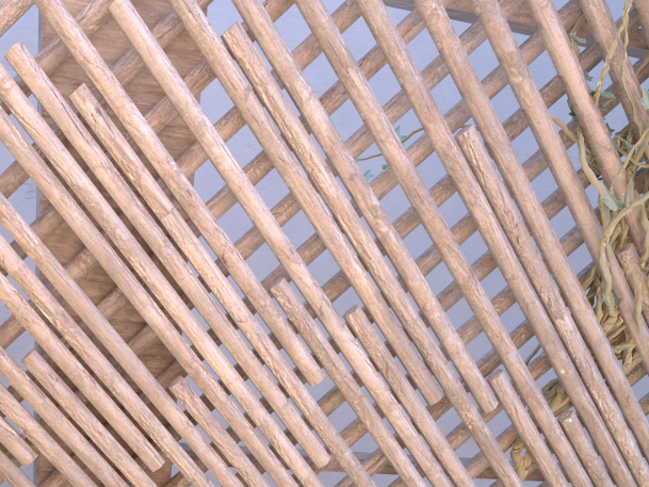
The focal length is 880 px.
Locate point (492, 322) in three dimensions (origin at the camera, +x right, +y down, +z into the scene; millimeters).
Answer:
(309, 138, 1728)

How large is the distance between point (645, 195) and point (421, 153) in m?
0.39

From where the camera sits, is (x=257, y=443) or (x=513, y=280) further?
(x=513, y=280)

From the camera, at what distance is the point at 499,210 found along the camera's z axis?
1.72 m

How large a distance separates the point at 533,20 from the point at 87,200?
84 centimetres

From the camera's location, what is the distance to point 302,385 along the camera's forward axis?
1.62 metres

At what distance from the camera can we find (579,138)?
69.6 inches

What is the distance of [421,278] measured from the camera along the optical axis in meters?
1.68

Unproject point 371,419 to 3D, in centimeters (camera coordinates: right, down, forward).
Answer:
(9, 30, 166)

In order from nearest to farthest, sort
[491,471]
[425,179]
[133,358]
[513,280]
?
[133,358], [513,280], [491,471], [425,179]

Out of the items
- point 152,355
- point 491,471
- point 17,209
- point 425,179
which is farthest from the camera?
point 425,179

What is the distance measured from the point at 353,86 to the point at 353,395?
48cm

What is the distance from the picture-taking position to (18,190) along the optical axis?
2.93 meters

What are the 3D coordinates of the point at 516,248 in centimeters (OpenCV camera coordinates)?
(34, 2, 175)

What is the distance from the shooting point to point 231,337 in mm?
1562

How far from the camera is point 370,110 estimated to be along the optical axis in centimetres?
163

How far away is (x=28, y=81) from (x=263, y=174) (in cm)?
39

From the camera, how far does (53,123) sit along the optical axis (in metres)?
1.55

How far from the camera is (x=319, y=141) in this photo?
5.31 feet

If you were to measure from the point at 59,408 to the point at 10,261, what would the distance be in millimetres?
256

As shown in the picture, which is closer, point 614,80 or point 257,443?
point 257,443

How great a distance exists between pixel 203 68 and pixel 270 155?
16cm

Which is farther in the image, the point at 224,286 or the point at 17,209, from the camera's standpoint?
the point at 17,209
